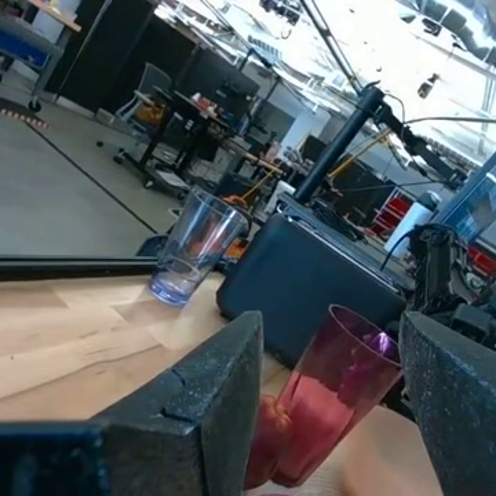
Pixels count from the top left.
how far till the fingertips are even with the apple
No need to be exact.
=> 18 centimetres.
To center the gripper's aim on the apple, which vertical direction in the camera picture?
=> Down.
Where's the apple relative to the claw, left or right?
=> Left.
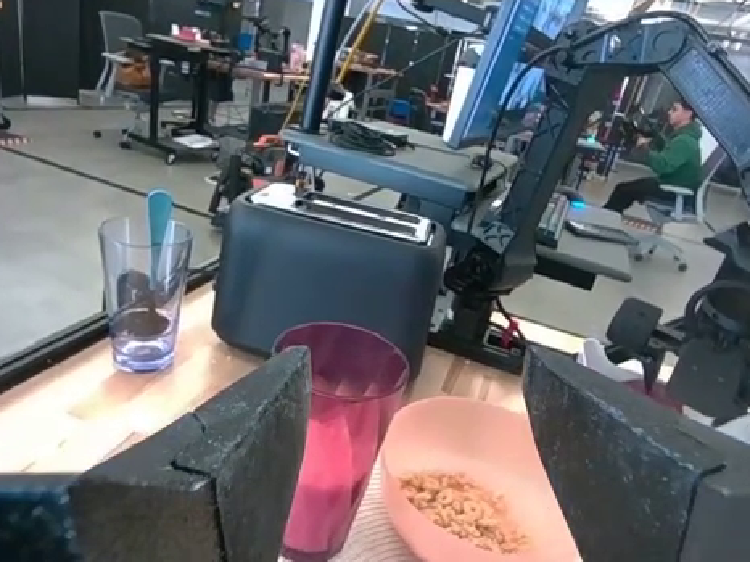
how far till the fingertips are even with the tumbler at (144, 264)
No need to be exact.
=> 37 centimetres.
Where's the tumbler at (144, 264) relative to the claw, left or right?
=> Left.
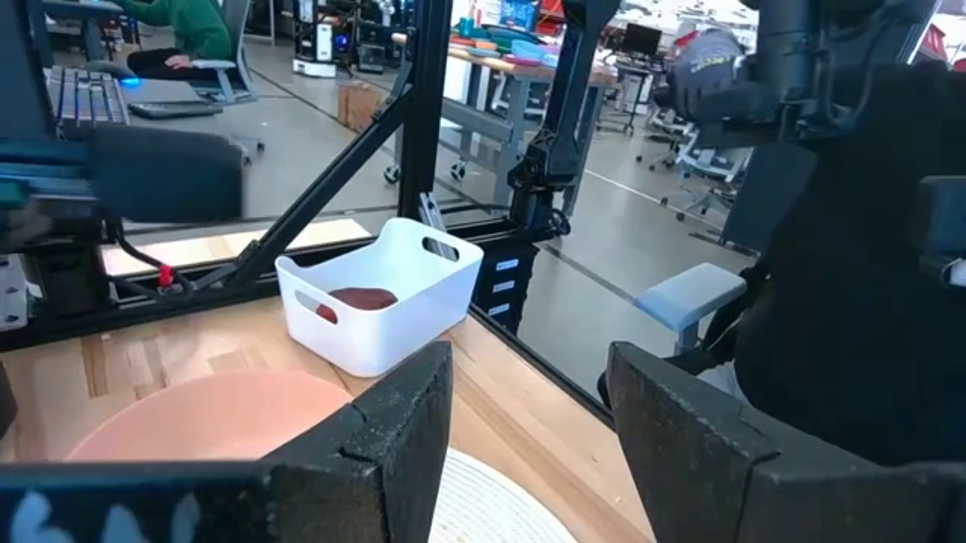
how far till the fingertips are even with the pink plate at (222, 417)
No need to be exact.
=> 19 centimetres.
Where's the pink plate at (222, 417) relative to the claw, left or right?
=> Left.
